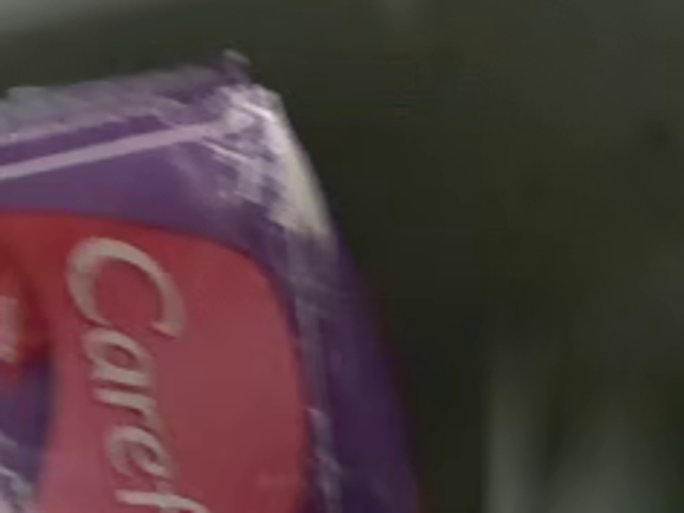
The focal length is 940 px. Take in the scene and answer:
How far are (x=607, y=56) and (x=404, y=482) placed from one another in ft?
0.25

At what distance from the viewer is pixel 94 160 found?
88mm

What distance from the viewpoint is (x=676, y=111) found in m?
0.15

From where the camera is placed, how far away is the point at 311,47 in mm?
137

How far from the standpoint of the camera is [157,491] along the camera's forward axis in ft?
0.29

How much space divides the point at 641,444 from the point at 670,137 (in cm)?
4.6

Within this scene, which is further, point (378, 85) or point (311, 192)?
point (378, 85)

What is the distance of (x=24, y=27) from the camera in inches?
5.07

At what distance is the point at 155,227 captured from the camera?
8.8 cm

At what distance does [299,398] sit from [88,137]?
0.106ft

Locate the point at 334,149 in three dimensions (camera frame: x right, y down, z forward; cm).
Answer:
(-0.2, -1.5, 13.9)

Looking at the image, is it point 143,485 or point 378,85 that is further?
point 378,85

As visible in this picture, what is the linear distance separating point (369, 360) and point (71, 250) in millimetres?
31

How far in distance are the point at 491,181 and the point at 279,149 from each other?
59mm

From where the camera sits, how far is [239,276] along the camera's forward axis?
0.09 m

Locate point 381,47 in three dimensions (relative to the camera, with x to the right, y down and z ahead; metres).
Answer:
(0.005, -0.029, 0.139)

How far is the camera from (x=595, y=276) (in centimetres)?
14.9

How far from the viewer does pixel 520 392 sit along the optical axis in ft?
0.49

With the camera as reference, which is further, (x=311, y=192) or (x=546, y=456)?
(x=546, y=456)

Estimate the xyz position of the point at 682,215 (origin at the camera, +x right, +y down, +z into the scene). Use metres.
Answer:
(0.047, -0.006, 0.150)

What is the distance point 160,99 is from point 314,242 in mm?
20
